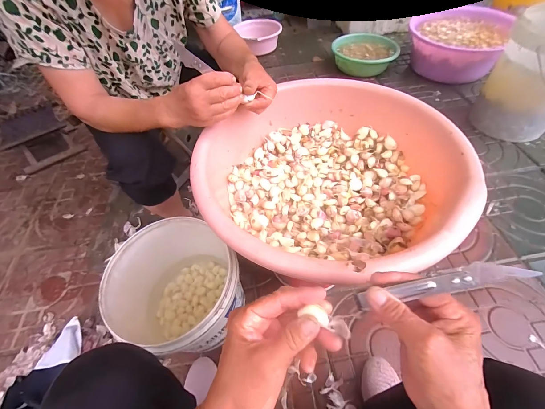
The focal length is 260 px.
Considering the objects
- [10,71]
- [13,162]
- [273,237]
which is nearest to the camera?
[273,237]

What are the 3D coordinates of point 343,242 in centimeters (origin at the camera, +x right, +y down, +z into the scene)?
(12.9, 6.9, 46.7)

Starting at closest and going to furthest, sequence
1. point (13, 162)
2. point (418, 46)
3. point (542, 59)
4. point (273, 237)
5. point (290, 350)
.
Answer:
point (290, 350) < point (273, 237) < point (542, 59) < point (13, 162) < point (418, 46)

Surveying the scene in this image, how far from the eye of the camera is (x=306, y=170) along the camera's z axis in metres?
0.59

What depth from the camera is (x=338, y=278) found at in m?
0.31

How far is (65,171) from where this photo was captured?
105.0 centimetres

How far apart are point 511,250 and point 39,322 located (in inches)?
53.34

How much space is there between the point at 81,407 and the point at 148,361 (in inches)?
2.93

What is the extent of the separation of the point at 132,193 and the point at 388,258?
1.853ft

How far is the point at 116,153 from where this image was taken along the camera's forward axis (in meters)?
0.53

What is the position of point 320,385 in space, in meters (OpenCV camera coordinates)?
(0.111, 0.414, 0.590)

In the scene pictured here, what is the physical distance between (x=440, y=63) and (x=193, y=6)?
3.861ft

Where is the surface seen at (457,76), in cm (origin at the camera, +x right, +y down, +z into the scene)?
(88.8, -61.1, 123.2)

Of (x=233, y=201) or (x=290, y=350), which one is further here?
(x=233, y=201)

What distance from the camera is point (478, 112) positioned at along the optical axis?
3.417 ft

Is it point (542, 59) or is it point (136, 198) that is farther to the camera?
point (542, 59)

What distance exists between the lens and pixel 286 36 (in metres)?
1.70

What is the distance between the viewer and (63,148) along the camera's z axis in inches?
43.27

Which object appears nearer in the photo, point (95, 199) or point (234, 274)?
point (234, 274)

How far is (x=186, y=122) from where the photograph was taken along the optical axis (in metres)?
0.44

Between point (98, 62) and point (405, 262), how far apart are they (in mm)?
646

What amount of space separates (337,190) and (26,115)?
1.20 metres

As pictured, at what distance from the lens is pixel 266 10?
1856mm
